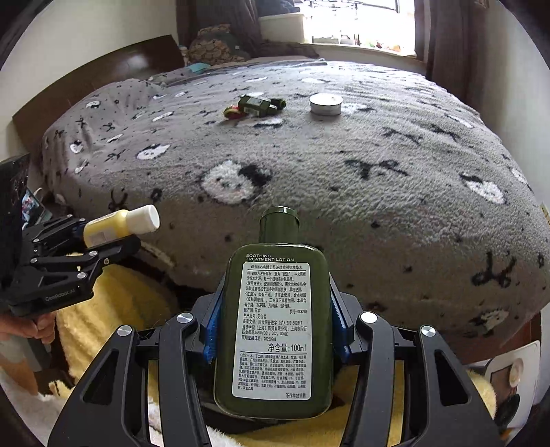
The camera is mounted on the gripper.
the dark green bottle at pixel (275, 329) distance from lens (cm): 7.6
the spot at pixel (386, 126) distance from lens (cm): 32.6
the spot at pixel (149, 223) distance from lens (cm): 15.8
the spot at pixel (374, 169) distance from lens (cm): 24.2
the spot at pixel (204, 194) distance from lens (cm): 26.4
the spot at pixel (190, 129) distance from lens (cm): 41.8
